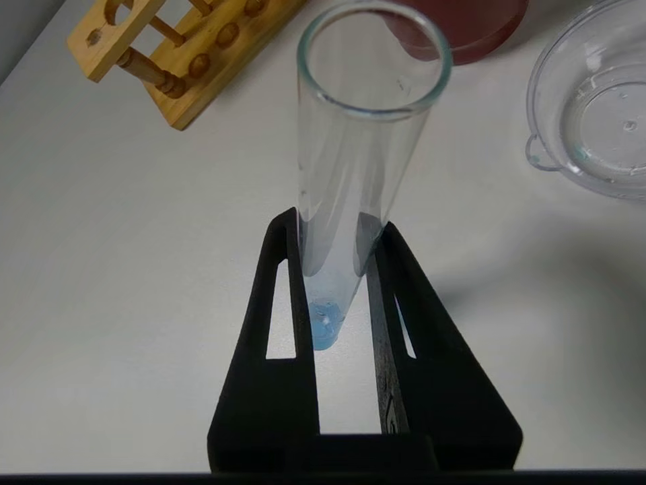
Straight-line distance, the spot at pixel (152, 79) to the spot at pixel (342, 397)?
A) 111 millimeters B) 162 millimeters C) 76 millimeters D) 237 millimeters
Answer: D
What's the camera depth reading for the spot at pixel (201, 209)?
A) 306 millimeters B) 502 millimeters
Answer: A
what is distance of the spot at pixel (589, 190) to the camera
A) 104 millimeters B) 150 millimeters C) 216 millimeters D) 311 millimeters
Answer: C
